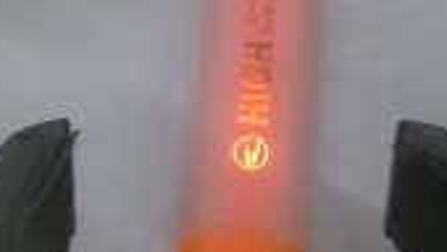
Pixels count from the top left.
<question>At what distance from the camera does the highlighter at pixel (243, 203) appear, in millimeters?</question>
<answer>114</answer>
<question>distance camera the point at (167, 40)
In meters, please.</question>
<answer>0.141</answer>
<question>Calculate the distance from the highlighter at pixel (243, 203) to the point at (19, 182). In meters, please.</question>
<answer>0.050</answer>
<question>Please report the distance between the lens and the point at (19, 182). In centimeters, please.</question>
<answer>7.5</answer>
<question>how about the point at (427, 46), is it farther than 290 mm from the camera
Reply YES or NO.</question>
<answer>NO.</answer>
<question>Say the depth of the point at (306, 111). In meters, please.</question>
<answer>0.124</answer>
